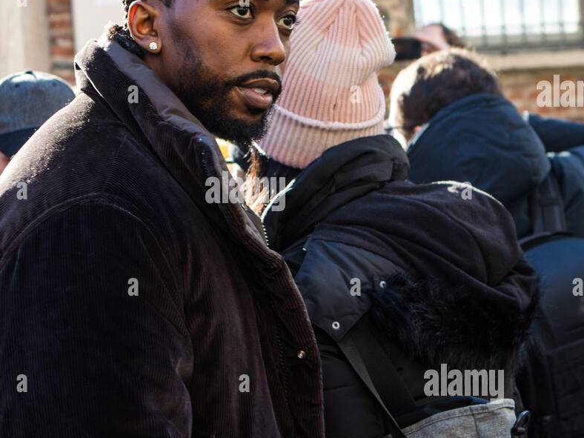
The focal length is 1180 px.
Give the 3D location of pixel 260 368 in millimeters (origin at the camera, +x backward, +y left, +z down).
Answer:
(-1894, 51, 241)

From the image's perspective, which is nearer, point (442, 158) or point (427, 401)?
point (427, 401)

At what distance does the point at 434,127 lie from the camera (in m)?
3.64

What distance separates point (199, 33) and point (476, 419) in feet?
3.18

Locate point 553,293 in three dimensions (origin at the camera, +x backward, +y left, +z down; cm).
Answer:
(-322, -71, 20)

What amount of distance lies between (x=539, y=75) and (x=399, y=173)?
571cm

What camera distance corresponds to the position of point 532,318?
102 inches

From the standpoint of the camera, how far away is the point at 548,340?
3.17 metres

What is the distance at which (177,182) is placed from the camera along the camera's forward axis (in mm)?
1842

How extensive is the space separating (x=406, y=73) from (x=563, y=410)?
1.30m

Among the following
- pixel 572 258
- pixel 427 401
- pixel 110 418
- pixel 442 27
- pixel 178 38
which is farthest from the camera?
pixel 442 27

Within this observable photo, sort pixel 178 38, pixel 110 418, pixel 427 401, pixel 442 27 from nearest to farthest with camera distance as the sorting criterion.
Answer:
1. pixel 110 418
2. pixel 178 38
3. pixel 427 401
4. pixel 442 27

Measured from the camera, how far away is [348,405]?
2279 millimetres

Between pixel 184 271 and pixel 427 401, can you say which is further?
pixel 427 401

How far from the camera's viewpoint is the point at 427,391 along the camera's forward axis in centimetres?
242

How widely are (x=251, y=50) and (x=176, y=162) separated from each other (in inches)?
10.8

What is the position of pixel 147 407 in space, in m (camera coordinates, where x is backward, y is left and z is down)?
(-1.65, 0.20, 0.26)

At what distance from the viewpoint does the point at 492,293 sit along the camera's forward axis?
248 cm

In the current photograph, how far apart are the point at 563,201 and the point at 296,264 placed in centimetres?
188

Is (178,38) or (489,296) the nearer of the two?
(178,38)

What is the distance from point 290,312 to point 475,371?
661 mm

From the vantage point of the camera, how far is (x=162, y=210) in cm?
178

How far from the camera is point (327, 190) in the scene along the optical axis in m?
2.57
